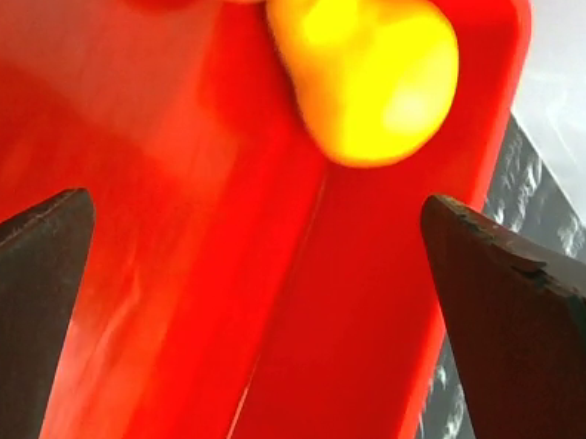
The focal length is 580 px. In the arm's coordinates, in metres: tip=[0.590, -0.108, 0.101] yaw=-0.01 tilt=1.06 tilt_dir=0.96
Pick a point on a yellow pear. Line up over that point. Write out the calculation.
Yellow pear: pixel (369, 52)
Where the gripper would land: (100, 178)
Error right in the image ≈ 0.090 m
Error up in the image ≈ 0.048 m
Image right, in the arm's axes = (cos(yaw), sin(yaw)) = (cos(-0.01), sin(-0.01)) = (1.000, -0.010)
Image up, in the arm's axes = (-sin(yaw), cos(yaw)) = (0.010, 1.000)
Move = error right · image right + error up · image up = 0.090 · (1.000, -0.010) + 0.048 · (0.010, 1.000) = (0.090, 0.047) m
New position = tip + move = (0.590, -0.108) + (0.090, 0.047) = (0.680, -0.061) m
Distance to move = √(0.090² + 0.047²) = 0.102 m
Lined up to begin with (within 0.02 m)? 0.102 ≥ 0.02, so no
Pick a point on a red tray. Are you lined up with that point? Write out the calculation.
Red tray: pixel (0, 49)
Where the gripper would land: (100, 178)
Error right in the image ≈ -0.034 m
Error up in the image ≈ 0.043 m
Image right, in the arm's axes = (cos(yaw), sin(yaw)) = (cos(-0.01), sin(-0.01)) = (1.000, -0.010)
Image up, in the arm's axes = (-sin(yaw), cos(yaw)) = (0.010, 1.000)
Move = error right · image right + error up · image up = -0.034 · (1.000, -0.010) + 0.043 · (0.010, 1.000) = (-0.034, 0.043) m
New position = tip + move = (0.590, -0.108) + (-0.034, 0.043) = (0.556, -0.065) m
Distance to move = √((-0.034)² + 0.043²) = 0.055 m
Lined up (within 0.02 m)? 0.055 ≥ 0.02, so no
